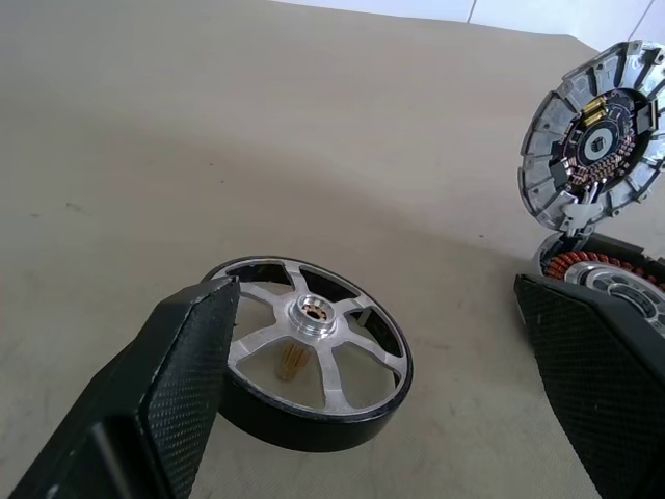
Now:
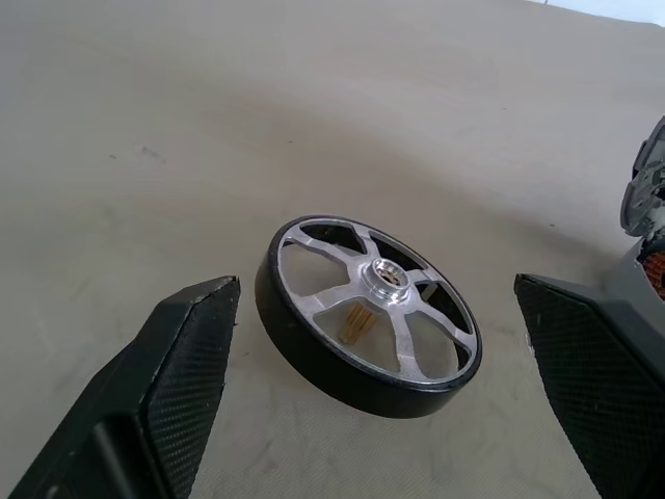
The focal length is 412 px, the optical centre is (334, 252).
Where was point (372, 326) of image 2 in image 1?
[307, 361]
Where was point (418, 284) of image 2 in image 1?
[349, 313]
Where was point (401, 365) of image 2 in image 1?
[327, 400]
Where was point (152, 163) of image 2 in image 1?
[81, 219]
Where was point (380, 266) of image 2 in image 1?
[306, 302]
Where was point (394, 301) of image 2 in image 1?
[322, 336]
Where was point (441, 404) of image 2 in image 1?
[373, 432]
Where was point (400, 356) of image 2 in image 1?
[327, 390]
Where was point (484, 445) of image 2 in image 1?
[425, 463]
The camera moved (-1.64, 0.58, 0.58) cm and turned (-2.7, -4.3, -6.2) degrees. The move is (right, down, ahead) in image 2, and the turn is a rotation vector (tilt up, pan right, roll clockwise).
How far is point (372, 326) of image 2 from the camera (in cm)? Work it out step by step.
Same point in image 1: (307, 361)
Lens distortion: small
Without the rotation = (307, 361) rotated by (2.7, 4.3, 6.2) degrees = (328, 338)
Disparity in x = 328 - 372 = -44 px
Pixels from centre = 328 - 334 = -6 px
Depth = (focal length * move right - pixels from centre * move ahead) / disparity = (412 * (-1.64) - (-6) * 0.58) / (-44) = (-675.68 - (-3.48)) / (-44) = -672.2 / (-44) = 15.3 cm
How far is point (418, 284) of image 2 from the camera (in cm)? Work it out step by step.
Same point in image 1: (349, 313)
Lens distortion: small
Without the rotation = (349, 313) rotated by (2.7, 4.3, 6.2) degrees = (374, 296)
Disparity in x = 374 - 418 = -44 px
Pixels from centre = 374 - 334 = 40 px
Depth = (focal length * move right - pixels from centre * move ahead) / disparity = (412 * (-1.64) - 40 * 0.58) / (-44) = (-675.68 - 23.2) / (-44) = -698.88 / (-44) = 15.9 cm
